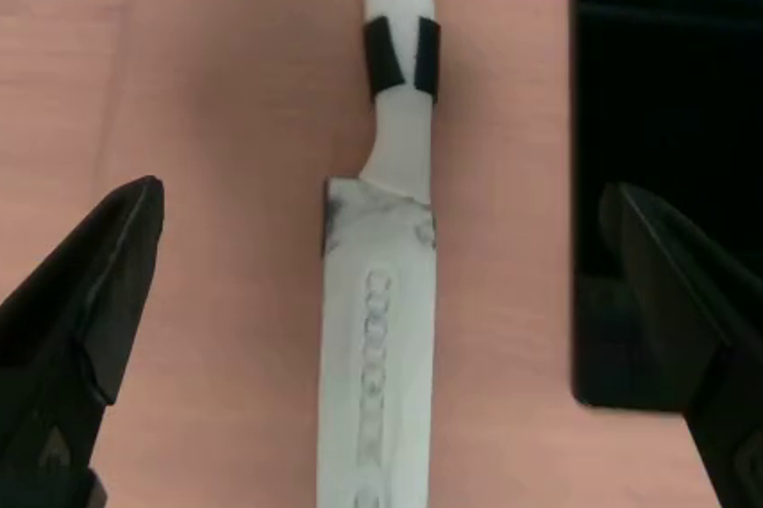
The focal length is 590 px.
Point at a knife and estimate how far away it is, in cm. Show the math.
Pixel: (374, 410)
Endpoints: (325, 217), (432, 221)
Apparent size = √((432 - 325)² + (221 - 217)²) = 107 px
True size ≈ 4.3 cm
Distance from the camera = focal length × true size / apparent size = 590 × 4.3 / 107 = 23.7 cm
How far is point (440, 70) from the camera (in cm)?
26.7
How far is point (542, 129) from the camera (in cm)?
26.1
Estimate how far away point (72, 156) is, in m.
0.256
